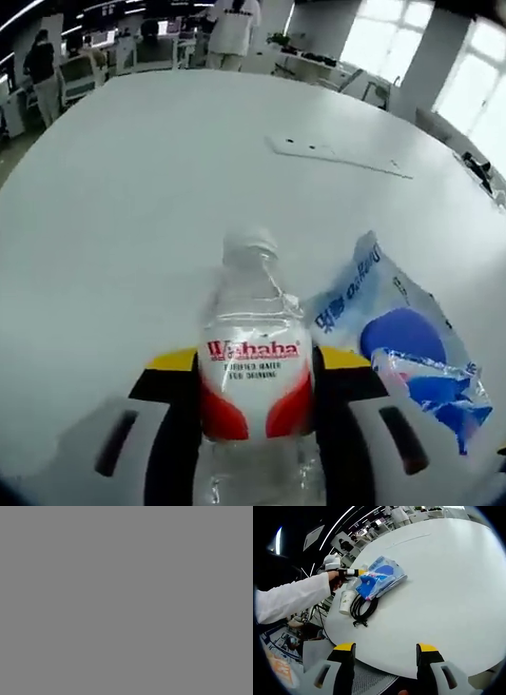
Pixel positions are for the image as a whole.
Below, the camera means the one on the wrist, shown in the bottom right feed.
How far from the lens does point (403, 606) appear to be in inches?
7.64

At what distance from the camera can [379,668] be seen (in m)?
0.151

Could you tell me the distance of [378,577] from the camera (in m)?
0.252

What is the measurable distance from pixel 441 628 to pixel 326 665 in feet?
0.565

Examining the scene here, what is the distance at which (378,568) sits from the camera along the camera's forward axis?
330mm

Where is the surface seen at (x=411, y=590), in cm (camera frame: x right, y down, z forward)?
(6.7, -3.6, 20.1)

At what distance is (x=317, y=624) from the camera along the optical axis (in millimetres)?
1331

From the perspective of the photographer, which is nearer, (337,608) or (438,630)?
(438,630)

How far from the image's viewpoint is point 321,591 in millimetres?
232

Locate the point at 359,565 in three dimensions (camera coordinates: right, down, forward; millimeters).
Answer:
(-192, -303, 564)

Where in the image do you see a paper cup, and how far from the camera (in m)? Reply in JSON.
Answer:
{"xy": [345, 602], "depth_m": 0.278}

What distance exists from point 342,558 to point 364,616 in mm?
4312

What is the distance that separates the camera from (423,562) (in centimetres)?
21.7

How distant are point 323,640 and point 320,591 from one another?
0.302 m

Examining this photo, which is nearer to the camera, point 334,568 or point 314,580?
point 314,580

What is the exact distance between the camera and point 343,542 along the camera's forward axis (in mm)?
2256

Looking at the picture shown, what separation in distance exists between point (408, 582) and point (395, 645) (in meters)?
0.166

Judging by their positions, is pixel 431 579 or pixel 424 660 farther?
pixel 431 579

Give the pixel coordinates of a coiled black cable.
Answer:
[362,608]

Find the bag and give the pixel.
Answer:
(379, 578)
